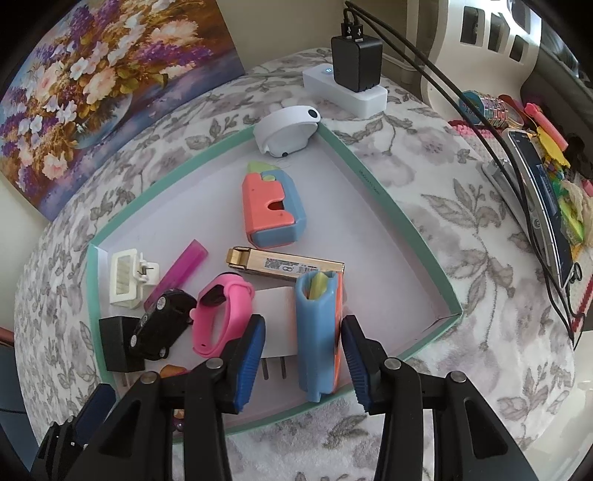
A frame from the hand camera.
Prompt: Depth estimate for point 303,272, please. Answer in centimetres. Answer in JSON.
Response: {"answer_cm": 14.5}

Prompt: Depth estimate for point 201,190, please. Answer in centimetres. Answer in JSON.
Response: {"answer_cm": 21.1}

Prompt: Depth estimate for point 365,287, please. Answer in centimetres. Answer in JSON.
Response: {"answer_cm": 15.7}

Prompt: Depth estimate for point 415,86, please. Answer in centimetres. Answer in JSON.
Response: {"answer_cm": 27.7}

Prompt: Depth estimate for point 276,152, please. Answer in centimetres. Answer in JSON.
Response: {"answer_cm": 20.0}

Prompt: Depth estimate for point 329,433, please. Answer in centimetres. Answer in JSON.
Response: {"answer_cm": 12.7}

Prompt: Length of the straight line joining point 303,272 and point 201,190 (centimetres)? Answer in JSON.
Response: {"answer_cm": 14.7}

